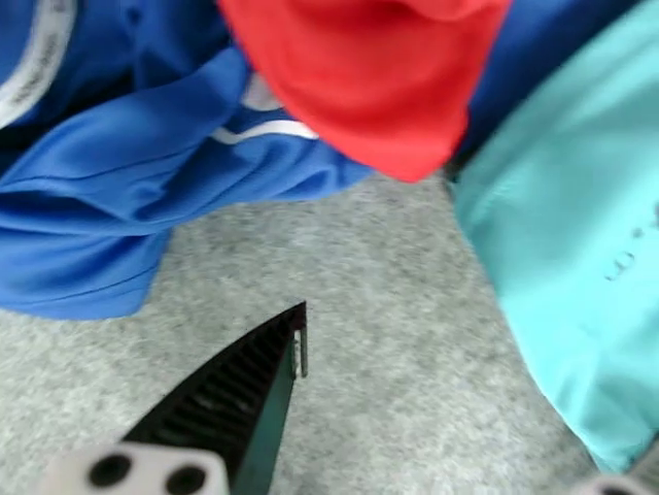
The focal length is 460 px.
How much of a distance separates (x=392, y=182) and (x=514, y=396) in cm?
10.4

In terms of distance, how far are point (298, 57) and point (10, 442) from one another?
0.20m

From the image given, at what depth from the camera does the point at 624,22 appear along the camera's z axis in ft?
0.48

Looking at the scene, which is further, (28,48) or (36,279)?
(36,279)

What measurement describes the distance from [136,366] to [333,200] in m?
0.11

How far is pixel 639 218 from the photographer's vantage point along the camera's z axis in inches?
5.70

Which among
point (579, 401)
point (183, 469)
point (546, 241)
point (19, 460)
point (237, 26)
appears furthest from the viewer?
point (19, 460)

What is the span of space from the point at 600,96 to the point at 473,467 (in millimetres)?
155

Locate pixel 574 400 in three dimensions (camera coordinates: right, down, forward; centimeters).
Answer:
(9.3, 5.8, 17.7)

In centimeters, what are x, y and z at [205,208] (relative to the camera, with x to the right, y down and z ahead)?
(-4.2, -1.3, 15.7)

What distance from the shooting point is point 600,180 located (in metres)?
0.14

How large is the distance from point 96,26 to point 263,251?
94 mm

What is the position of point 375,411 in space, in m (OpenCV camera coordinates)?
(0.020, 0.069, 0.198)

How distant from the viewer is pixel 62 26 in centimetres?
14.6

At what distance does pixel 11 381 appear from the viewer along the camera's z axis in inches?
7.66

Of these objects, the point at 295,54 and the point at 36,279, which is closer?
the point at 295,54

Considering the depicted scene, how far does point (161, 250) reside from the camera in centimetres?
17.8

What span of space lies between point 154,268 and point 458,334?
12.4 centimetres

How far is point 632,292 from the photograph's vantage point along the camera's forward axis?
0.512 ft

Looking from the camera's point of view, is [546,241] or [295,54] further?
[546,241]

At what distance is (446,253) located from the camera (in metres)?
0.18

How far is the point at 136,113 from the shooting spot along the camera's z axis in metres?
0.14

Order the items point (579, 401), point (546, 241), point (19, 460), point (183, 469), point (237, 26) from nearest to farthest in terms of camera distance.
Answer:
point (183, 469) < point (237, 26) < point (546, 241) < point (579, 401) < point (19, 460)
